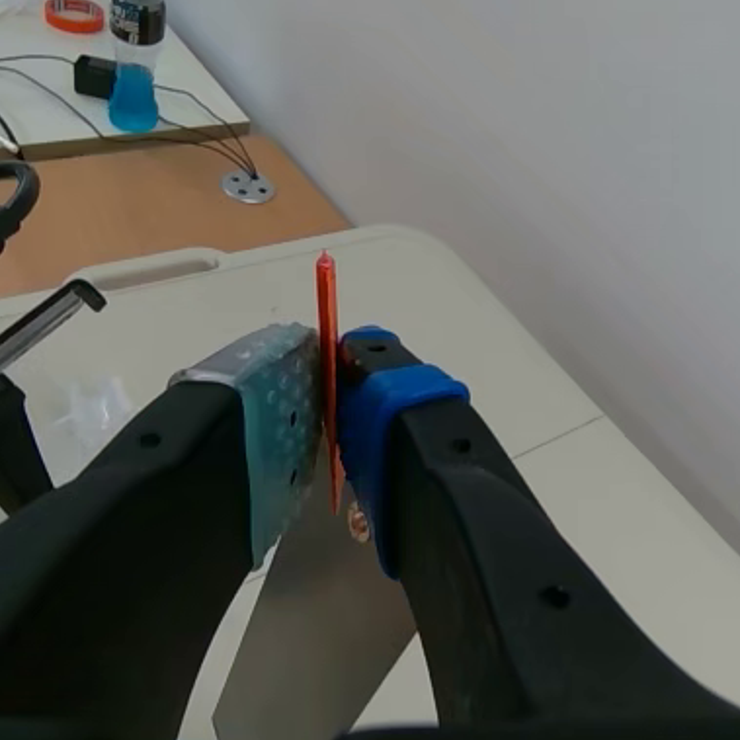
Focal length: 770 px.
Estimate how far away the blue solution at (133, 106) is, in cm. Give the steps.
True size ≈ 9.1 cm
Edges: (133, 65), (133, 131)
Size in the image = 131 - 65 = 66 px
Depth = focal length · true size / size in the image = 770 · 9.1 / 66 = 106.2 cm
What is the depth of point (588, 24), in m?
0.700
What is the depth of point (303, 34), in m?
1.055
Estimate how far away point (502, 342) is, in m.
0.658
